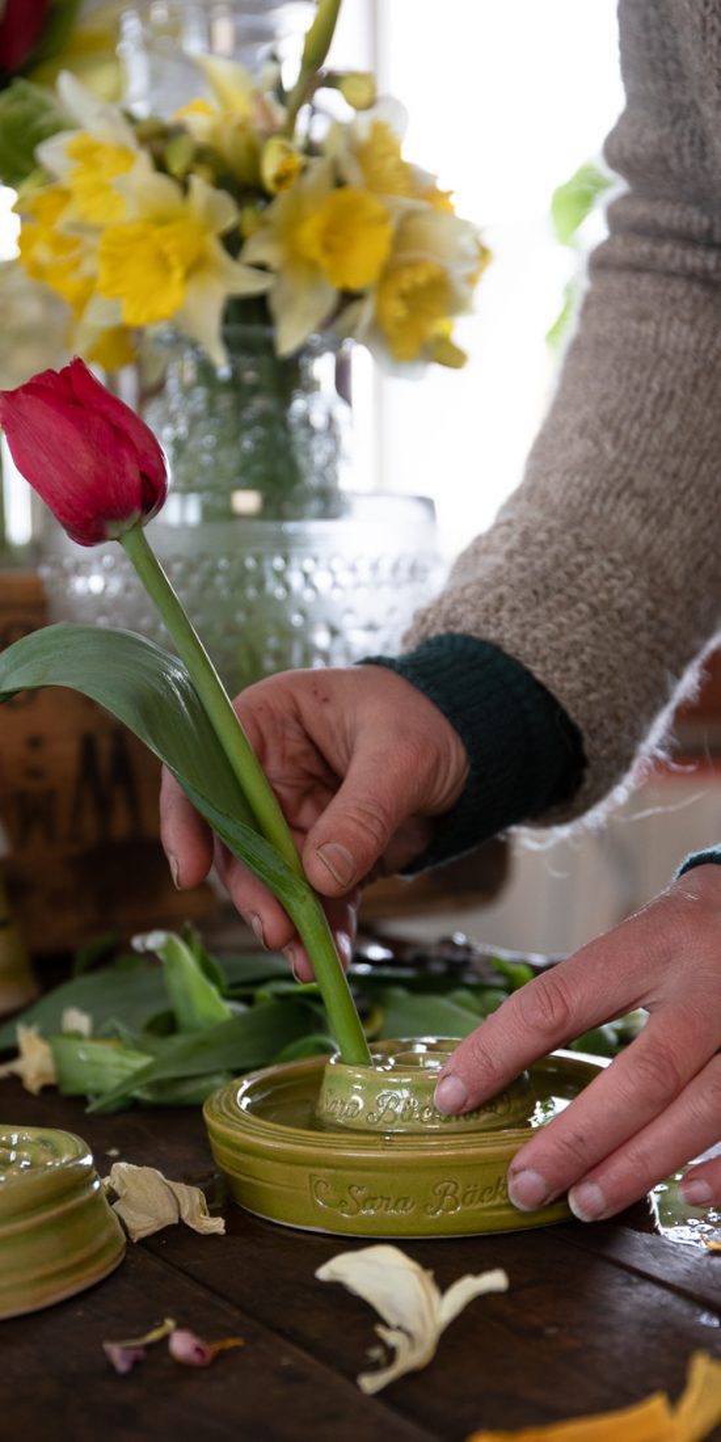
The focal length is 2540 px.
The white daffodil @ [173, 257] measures 3.0 inches across.
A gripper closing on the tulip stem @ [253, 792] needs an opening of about 0.3 inches.
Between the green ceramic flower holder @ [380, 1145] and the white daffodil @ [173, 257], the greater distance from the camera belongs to the white daffodil.
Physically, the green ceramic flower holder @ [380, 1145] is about 5.3 inches in length.
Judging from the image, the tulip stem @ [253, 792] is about 8.2 inches long.
